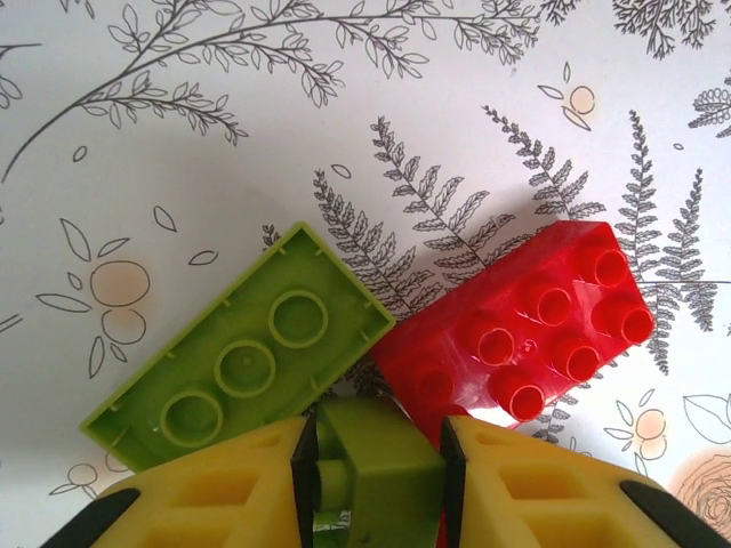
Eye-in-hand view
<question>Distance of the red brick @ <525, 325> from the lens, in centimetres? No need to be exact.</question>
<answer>That's 10 cm.</answer>
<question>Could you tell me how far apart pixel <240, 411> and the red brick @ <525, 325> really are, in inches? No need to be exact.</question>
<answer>Best guess: 3 in.</answer>
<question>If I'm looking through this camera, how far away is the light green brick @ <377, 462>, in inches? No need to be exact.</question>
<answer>Approximately 3 in.</answer>
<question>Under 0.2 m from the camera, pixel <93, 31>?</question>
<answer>yes</answer>
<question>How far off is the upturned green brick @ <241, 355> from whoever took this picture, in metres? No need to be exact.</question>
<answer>0.10 m or so.</answer>
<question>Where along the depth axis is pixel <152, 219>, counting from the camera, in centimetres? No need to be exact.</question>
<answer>The camera is 10 cm from pixel <152, 219>.</answer>
